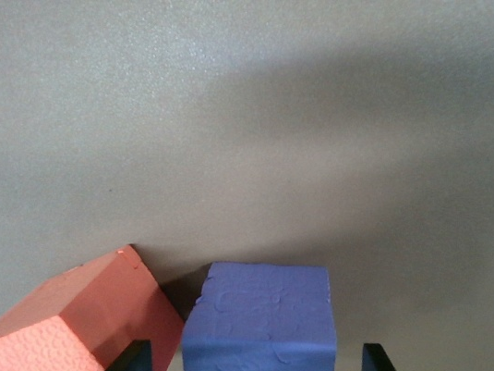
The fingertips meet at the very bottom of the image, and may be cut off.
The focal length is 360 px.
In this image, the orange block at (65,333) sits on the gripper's left.
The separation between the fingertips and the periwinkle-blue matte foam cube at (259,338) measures 0.032 metres.
